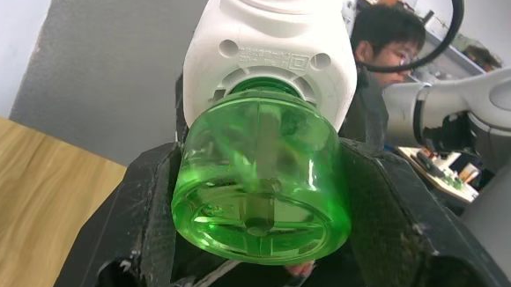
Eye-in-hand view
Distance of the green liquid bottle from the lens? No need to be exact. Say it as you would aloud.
three inches

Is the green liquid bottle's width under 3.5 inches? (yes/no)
yes

